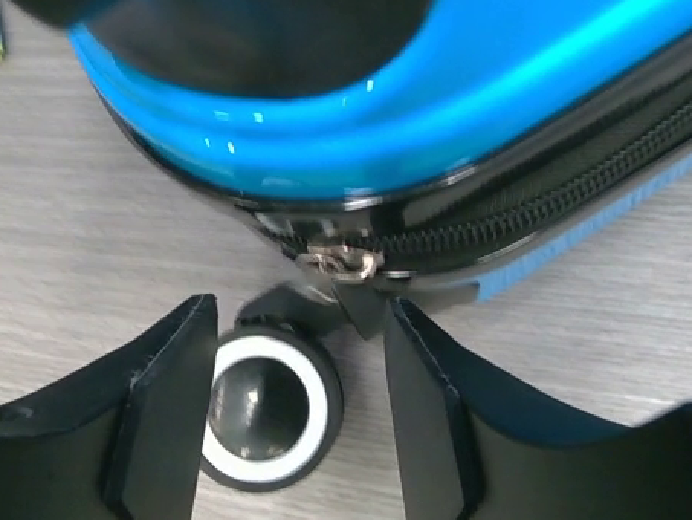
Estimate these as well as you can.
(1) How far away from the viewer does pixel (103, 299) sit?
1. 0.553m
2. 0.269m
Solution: 2.
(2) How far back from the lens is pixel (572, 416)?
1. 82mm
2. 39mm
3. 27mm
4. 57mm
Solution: 1.
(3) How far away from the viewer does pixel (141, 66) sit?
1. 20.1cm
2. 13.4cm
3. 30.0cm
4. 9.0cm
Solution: 4.
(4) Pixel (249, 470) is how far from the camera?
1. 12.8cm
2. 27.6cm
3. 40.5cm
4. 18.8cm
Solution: 4.
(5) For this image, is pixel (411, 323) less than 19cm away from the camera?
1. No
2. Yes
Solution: 2.
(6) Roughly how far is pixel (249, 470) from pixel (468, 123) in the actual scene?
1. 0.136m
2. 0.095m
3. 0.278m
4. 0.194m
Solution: 1.
